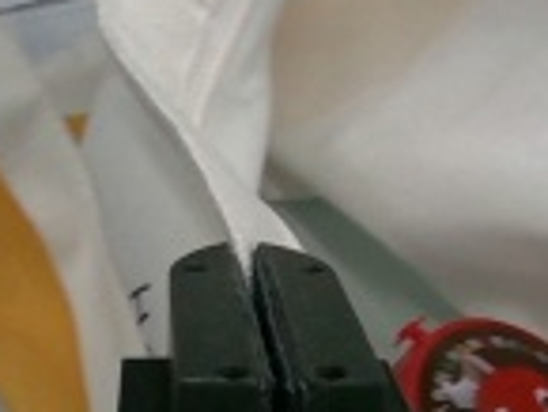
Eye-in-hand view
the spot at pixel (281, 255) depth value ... 4.6 inches.
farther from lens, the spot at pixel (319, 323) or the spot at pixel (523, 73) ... The spot at pixel (523, 73).
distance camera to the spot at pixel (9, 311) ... 8.9 inches.
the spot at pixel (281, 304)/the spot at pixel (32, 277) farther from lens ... The spot at pixel (32, 277).
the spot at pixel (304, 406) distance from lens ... 3.1 inches.
